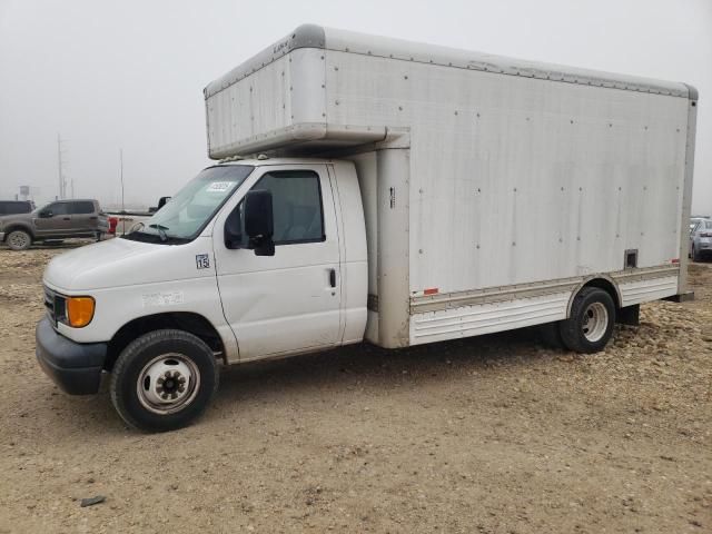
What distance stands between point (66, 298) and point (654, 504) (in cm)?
435

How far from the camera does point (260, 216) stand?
481cm

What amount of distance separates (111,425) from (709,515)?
4.45 meters

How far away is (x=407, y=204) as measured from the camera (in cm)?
558

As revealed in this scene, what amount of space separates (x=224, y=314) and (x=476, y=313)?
2550 mm

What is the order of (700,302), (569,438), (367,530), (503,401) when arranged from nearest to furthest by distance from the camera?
(367,530), (569,438), (503,401), (700,302)

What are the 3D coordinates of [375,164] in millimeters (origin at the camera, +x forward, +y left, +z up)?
(5652, -183, 966)

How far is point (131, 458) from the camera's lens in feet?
14.6

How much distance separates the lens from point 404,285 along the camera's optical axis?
18.5ft

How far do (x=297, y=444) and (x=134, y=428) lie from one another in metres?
1.36

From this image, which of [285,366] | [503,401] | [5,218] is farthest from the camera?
[5,218]

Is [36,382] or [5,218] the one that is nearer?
[36,382]

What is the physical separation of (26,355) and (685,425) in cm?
720

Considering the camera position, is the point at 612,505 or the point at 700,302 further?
the point at 700,302

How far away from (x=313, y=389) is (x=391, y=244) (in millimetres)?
1666

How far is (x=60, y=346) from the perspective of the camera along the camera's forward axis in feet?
15.3

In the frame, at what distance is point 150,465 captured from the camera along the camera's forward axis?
4336mm

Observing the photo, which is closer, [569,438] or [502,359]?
[569,438]

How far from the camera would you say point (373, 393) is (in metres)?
5.93

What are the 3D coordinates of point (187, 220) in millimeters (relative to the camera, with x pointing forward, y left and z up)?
(5219, 1461, 400)

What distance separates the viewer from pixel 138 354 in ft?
15.4

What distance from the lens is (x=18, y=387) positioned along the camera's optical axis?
6.11 metres

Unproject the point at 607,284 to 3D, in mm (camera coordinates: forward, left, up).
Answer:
(7219, -3021, -207)
